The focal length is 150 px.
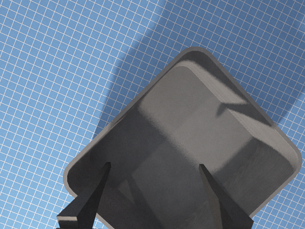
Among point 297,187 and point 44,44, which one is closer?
point 44,44

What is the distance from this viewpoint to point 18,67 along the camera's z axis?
0.527 ft

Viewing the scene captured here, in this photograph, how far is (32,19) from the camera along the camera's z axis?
0.518 ft

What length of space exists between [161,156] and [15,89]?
17.1 centimetres

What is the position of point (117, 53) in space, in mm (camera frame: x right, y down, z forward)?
(-37, -65, 163)

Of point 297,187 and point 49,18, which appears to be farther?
point 297,187

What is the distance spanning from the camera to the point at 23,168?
16.8cm

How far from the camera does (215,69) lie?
0.124m

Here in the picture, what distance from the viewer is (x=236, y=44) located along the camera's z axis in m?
0.167

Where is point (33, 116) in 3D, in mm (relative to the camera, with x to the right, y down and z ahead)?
(-128, 2, 165)

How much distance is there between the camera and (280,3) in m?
0.166

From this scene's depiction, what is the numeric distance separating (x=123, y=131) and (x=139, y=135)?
1.7 cm

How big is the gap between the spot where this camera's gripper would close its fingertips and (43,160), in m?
0.124

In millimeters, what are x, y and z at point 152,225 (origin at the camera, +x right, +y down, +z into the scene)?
(0, 122, 168)

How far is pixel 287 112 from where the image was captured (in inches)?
6.89

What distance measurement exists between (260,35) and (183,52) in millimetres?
115

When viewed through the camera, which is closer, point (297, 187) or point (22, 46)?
point (22, 46)

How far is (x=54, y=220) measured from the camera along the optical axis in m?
0.174

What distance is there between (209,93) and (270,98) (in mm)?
72

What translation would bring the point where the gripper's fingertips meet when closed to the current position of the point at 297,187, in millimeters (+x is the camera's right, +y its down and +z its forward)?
(170, 39, 38)

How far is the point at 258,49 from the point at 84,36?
0.188 metres

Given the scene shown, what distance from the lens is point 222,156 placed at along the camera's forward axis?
6.79 inches

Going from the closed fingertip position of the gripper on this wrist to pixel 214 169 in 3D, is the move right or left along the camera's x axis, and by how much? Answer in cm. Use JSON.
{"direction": "right", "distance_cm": 6.8}

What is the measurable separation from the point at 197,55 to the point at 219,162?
11.9cm

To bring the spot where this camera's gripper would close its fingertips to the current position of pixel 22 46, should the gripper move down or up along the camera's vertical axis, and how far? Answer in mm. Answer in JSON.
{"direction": "up", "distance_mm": 118}
